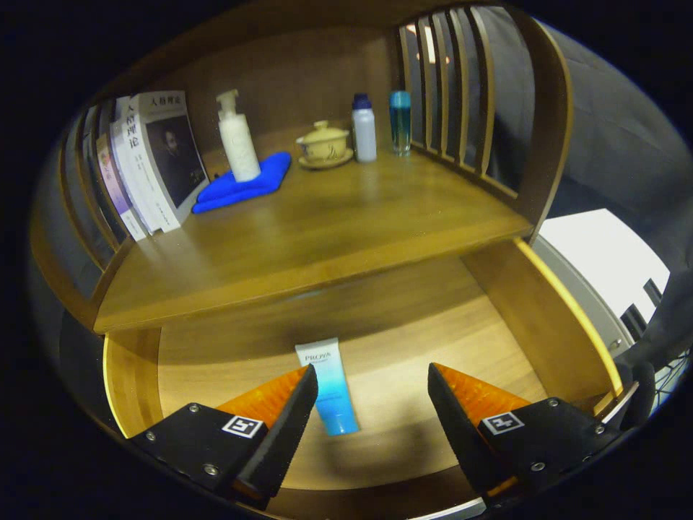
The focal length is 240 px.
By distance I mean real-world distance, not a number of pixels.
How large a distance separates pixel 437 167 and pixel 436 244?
200 millimetres

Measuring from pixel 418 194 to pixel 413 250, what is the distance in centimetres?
10.5

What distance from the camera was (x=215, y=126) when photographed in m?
0.318

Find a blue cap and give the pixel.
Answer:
(362, 100)

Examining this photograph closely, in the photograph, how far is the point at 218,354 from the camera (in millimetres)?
247

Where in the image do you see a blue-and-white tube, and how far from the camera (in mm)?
(328,386), 205 mm

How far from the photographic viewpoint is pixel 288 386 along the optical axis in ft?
0.366

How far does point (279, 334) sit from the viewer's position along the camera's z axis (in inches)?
10.40

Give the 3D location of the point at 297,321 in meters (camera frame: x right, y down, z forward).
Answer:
(-0.062, 0.084, 0.276)

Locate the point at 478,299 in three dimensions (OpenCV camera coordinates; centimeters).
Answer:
(16.4, 5.5, 25.8)

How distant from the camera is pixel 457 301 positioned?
262 mm

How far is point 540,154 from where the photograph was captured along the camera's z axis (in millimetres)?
138

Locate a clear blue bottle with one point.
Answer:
(400, 119)

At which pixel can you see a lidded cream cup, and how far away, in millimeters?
[323, 143], 301 millimeters

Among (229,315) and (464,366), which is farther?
(229,315)

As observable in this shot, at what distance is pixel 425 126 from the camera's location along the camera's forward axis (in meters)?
0.318

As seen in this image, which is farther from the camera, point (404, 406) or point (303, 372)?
point (404, 406)

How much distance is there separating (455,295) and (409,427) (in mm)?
187

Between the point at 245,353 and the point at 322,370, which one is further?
the point at 245,353

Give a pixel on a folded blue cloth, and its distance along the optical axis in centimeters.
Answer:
(245,189), 29.5 centimeters

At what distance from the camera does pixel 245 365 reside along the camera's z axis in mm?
236

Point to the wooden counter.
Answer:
[333, 238]

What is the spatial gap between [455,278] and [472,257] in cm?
3.9
